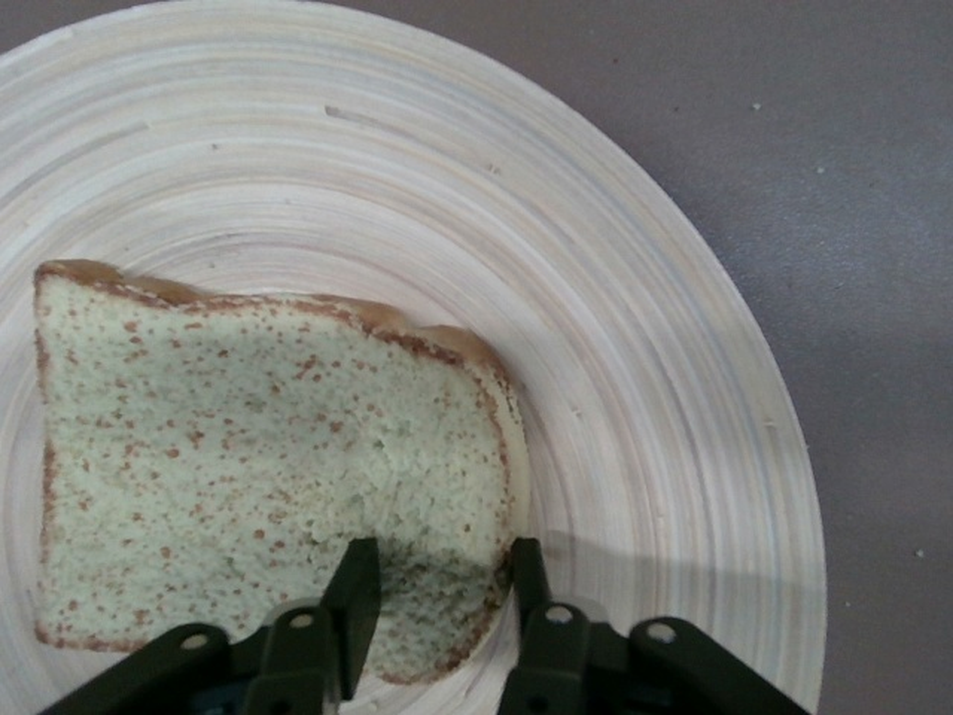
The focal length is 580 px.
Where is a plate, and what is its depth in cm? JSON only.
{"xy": [243, 145], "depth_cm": 15.4}
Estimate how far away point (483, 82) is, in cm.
13.4
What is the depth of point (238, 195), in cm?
15.9
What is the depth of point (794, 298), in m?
0.165
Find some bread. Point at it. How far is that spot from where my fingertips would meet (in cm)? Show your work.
Where the fingertips would meet: at (442, 569), depth ≈ 16.4 cm
Bread: at (233, 435), depth ≈ 15.2 cm
Ahead = object depth - fingertip depth = 15.2 - 16.4 = -1.2 cm
Right of the fingertips ≈ -5.5 cm
Down from the fingertips ≈ -4.0 cm
Straight-line distance = √(ahead² + right² + down²) = √((-1.2)² + (-5.5)² + (-4.0)²) = 6.9 cm
